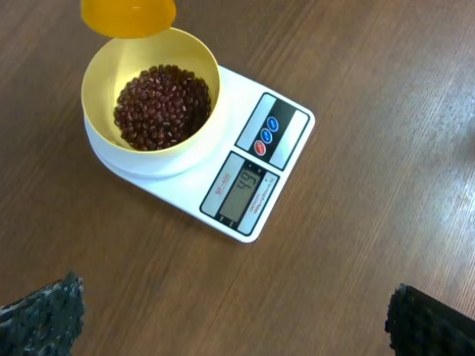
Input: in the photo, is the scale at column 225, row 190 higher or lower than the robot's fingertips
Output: higher
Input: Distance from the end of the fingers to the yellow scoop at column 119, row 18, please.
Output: approx. 228 mm
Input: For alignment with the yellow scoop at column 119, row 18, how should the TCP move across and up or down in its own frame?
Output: 88 mm to the left, 75 mm up
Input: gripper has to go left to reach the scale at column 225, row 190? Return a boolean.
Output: true
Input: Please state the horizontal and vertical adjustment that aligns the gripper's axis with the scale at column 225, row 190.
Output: 15 mm to the left, 75 mm down
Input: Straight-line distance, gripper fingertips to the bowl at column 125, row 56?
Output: approx. 283 mm
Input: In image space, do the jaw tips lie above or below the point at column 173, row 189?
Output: below
